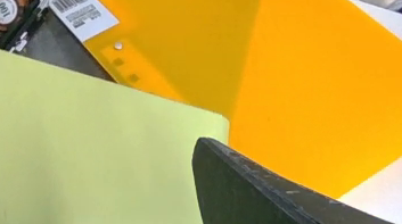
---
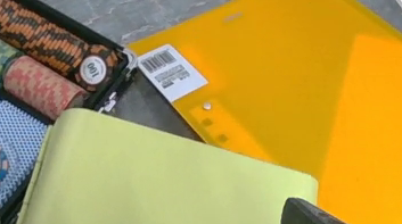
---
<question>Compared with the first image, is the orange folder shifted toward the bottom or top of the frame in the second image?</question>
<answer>bottom</answer>
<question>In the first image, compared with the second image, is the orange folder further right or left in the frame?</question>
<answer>left</answer>
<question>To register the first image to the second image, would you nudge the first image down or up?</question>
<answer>down</answer>
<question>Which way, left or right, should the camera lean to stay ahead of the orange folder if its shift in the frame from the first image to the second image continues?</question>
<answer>right</answer>
